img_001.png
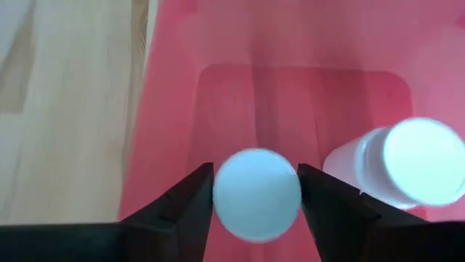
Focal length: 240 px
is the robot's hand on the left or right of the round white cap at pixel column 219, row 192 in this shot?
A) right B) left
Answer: A) right
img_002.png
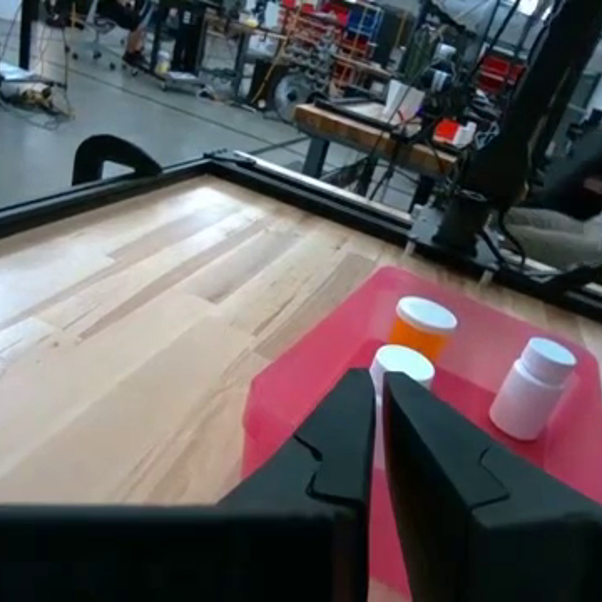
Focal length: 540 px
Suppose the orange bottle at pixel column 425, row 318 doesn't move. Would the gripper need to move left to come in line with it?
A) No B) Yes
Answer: A) No
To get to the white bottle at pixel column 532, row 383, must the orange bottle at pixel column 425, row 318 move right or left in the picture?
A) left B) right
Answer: B) right
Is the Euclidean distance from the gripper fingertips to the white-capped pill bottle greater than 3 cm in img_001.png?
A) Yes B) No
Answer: B) No
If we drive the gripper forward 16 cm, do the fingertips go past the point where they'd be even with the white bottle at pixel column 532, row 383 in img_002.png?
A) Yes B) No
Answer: B) No
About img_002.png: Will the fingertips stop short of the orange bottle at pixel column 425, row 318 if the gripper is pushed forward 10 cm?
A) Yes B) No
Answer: A) Yes
